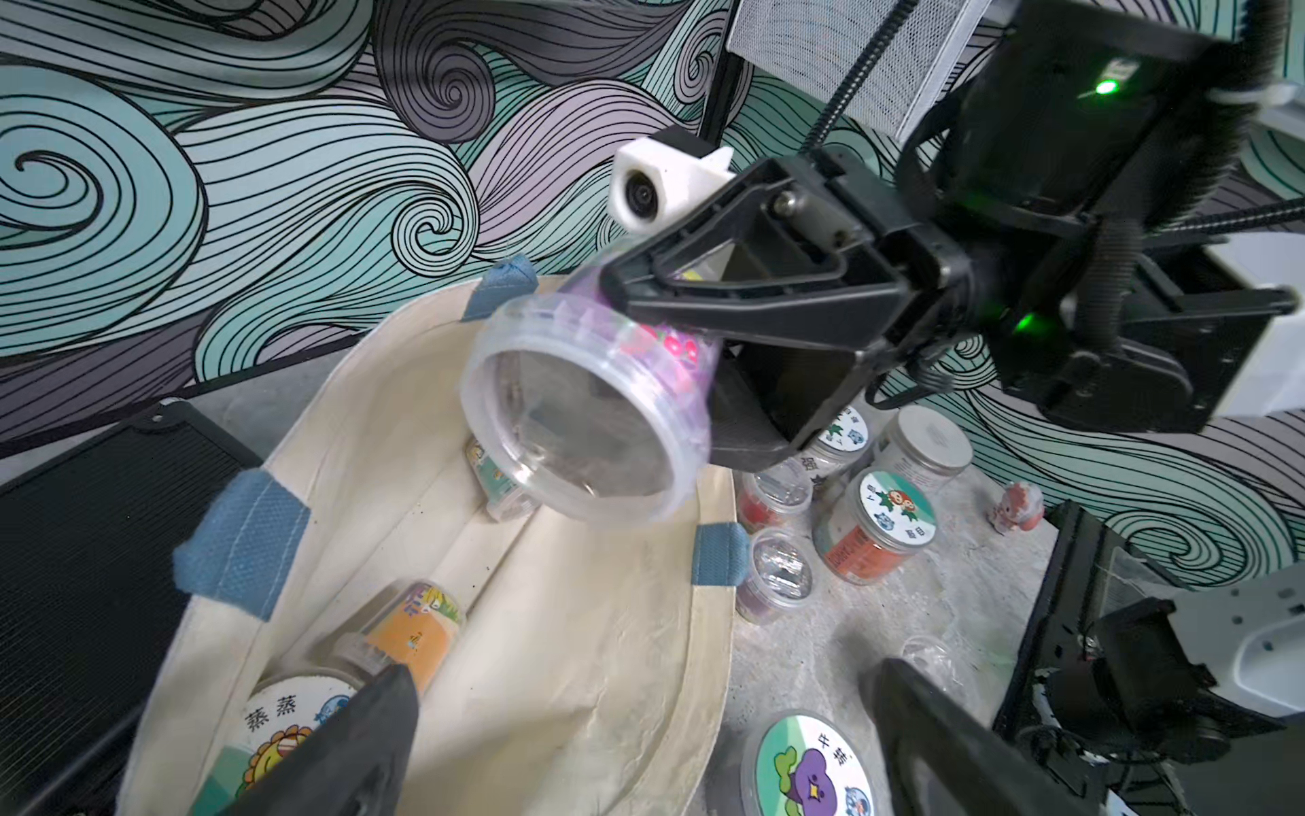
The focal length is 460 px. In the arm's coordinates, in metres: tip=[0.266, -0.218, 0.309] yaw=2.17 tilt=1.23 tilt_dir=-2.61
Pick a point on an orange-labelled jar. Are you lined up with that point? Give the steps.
Orange-labelled jar: pixel (403, 636)
Going straight down, the gripper lands at: (568, 800)
Offset right in the image ≈ -0.120 m
Offset up in the image ≈ 0.085 m
Image right, in the arm's axes = (cos(yaw), sin(yaw)) = (cos(2.17), sin(2.17)) = (-0.564, 0.826)
Image up, in the arm's axes = (-sin(yaw), cos(yaw)) = (-0.826, -0.564)
Move = offset right × image right + offset up × image up = -0.120 × (-0.564, 0.826) + 0.085 × (-0.826, -0.564) = (-0.003, -0.147) m
Goal = tip + move = (0.266, -0.218) + (-0.003, -0.147) = (0.263, -0.365) m
Distance to move = √((-0.003)² + (-0.147)²) = 0.147 m
Lined up (within 0.02 m)? 0.147 ≥ 0.02, so no
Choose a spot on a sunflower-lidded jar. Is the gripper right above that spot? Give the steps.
Sunflower-lidded jar: pixel (283, 728)
Going straight down, the gripper lands at: (568, 800)
Offset right in the image ≈ -0.157 m
Offset up in the image ≈ 0.026 m
Image right, in the arm's axes = (cos(yaw), sin(yaw)) = (cos(2.17), sin(2.17)) = (-0.564, 0.826)
Image up, in the arm's axes = (-sin(yaw), cos(yaw)) = (-0.826, -0.564)
Move = offset right × image right + offset up × image up = -0.157 × (-0.564, 0.826) + 0.026 × (-0.826, -0.564) = (0.067, -0.144) m
Goal = tip + move = (0.266, -0.218) + (0.067, -0.144) = (0.333, -0.362) m
Distance to move = √(0.067² + (-0.144)²) = 0.159 m
Lined up (within 0.02 m)? 0.159 ≥ 0.02, so no
